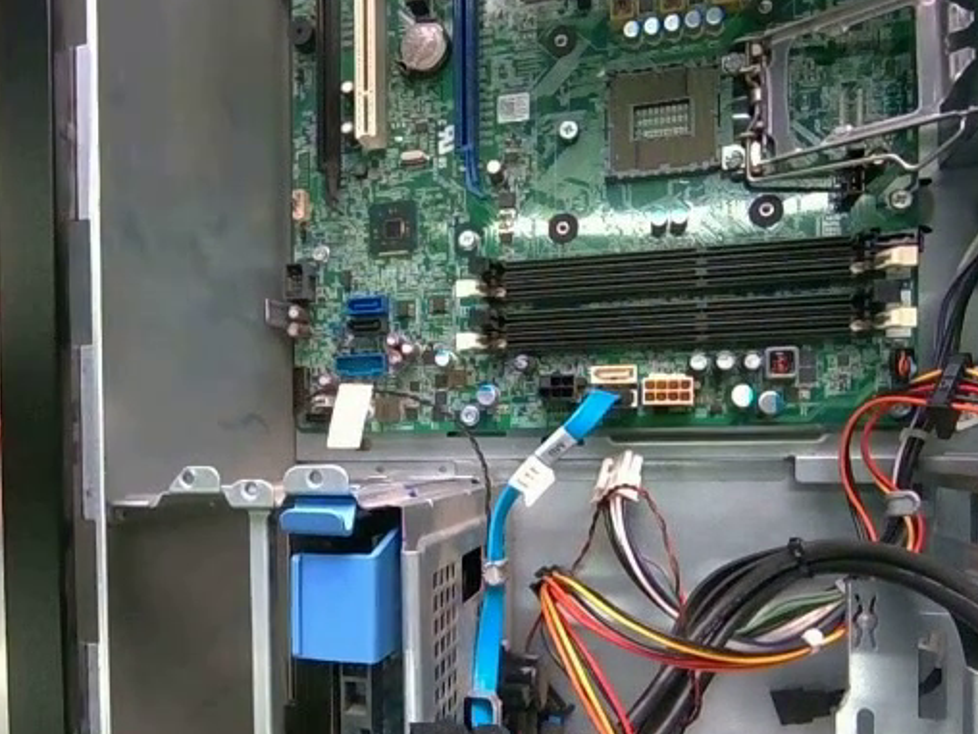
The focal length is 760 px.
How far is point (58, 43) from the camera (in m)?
0.191
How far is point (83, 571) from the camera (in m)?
0.196
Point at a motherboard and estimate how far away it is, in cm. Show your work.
Position in the image: (543, 212)
Endpoints: (293, 212), (921, 212)
Span in the image = 921 - 293 = 628 px
Real span ≈ 24.5 cm
Depth = focal length * real span / span in the image = 760 * 24.5 / 628 = 29.6 cm
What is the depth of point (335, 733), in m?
0.193
